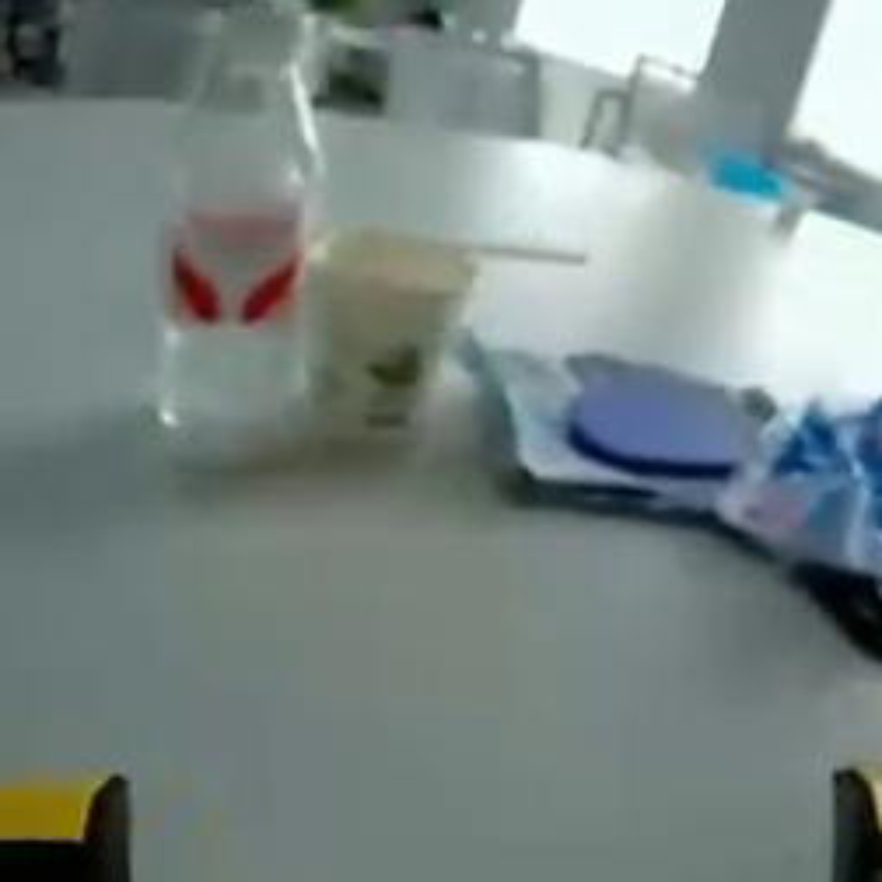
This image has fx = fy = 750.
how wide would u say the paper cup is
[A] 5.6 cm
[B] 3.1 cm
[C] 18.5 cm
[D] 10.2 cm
A
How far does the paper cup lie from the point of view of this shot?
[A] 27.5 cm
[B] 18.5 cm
A
